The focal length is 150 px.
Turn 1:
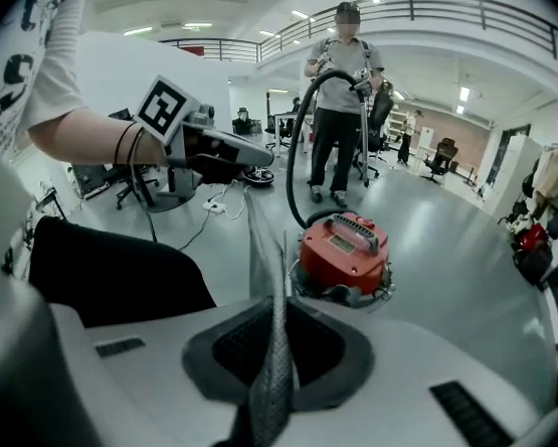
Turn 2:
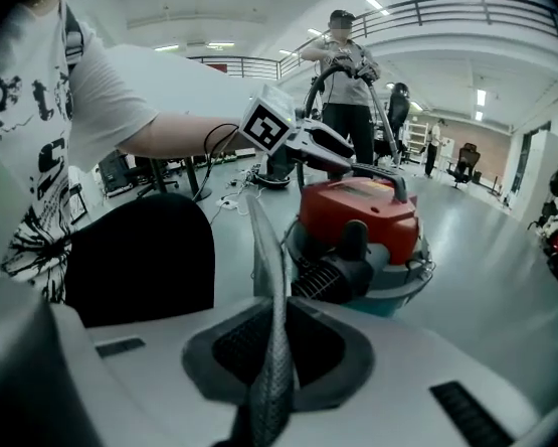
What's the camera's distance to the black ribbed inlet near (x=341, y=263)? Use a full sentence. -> Along the camera's viewing axis, the black ribbed inlet near (x=341, y=263) is 6.6 inches out.
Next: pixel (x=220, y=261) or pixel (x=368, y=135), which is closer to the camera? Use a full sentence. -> Of pixel (x=368, y=135) and pixel (x=220, y=261), the one nearer the lens is pixel (x=220, y=261).
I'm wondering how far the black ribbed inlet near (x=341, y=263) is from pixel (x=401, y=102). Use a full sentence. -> Pixel (x=401, y=102) and the black ribbed inlet near (x=341, y=263) sit about 84.9 inches from each other.
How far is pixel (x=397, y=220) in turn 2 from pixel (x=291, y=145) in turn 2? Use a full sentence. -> The Euclidean distance from pixel (x=397, y=220) in turn 2 to pixel (x=291, y=145) in turn 2 measures 7.4 inches.
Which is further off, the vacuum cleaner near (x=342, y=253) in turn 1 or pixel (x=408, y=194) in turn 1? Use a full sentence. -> Of the vacuum cleaner near (x=342, y=253) in turn 1 and pixel (x=408, y=194) in turn 1, the more remote from the camera is pixel (x=408, y=194) in turn 1.
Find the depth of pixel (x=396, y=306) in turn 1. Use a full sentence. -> The distance from the camera to pixel (x=396, y=306) in turn 1 is 22.7 inches.
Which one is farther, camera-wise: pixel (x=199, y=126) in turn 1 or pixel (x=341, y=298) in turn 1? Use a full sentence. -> For pixel (x=199, y=126) in turn 1 versus pixel (x=341, y=298) in turn 1, the deeper object is pixel (x=341, y=298) in turn 1.
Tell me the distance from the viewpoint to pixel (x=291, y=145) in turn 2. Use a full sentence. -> Measured from the camera, pixel (x=291, y=145) in turn 2 is 8.5 inches away.
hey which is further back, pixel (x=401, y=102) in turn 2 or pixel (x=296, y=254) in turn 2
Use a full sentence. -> When pixel (x=401, y=102) in turn 2 and pixel (x=296, y=254) in turn 2 are compared by camera distance, the farther is pixel (x=401, y=102) in turn 2.
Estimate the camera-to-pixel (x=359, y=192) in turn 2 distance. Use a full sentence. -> Relative to the camera, pixel (x=359, y=192) in turn 2 sits at a depth of 9.3 inches.
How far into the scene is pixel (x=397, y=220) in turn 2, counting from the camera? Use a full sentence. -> The camera is separated from pixel (x=397, y=220) in turn 2 by 6.9 inches.
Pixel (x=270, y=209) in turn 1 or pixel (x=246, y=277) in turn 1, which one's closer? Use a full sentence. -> Of pixel (x=246, y=277) in turn 1 and pixel (x=270, y=209) in turn 1, the shallower in depth is pixel (x=246, y=277) in turn 1.
